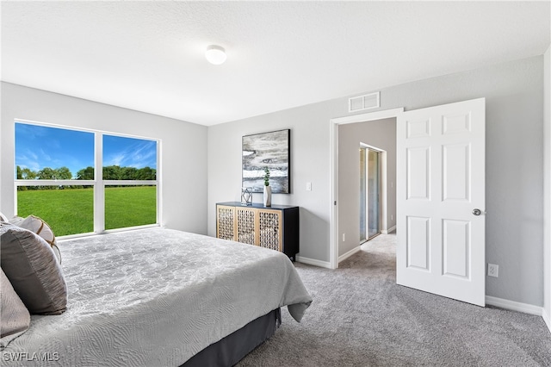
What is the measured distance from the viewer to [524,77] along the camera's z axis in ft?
7.95

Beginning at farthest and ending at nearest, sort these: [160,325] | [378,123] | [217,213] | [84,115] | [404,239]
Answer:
1. [378,123]
2. [217,213]
3. [84,115]
4. [404,239]
5. [160,325]

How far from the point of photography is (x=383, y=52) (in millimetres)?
2330

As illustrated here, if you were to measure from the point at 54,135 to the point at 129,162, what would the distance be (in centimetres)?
99

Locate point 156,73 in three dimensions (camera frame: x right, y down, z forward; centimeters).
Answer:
(-127, -117, 274)

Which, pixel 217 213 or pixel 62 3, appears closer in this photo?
pixel 62 3

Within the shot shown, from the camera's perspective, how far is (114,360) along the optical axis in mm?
1044

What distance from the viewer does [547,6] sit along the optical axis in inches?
67.8

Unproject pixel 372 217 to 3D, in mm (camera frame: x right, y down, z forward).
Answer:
(2151, 755, 5691)

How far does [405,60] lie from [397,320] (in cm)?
241

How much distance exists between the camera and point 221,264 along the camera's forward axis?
175cm

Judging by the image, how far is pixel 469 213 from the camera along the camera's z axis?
2547 millimetres

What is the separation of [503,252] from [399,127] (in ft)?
5.31

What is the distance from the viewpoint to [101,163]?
12.6 ft

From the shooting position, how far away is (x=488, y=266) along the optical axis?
101 inches

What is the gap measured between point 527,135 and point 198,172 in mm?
4722

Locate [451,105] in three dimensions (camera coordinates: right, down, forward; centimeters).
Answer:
(182, -80, 264)

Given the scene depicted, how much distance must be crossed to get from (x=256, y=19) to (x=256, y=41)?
0.28m

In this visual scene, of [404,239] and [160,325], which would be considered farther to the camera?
[404,239]

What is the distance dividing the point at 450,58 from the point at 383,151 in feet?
12.2

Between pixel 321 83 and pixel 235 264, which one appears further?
pixel 321 83

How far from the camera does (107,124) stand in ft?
12.5

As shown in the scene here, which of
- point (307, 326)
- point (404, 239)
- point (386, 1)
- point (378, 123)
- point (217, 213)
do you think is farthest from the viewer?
point (378, 123)
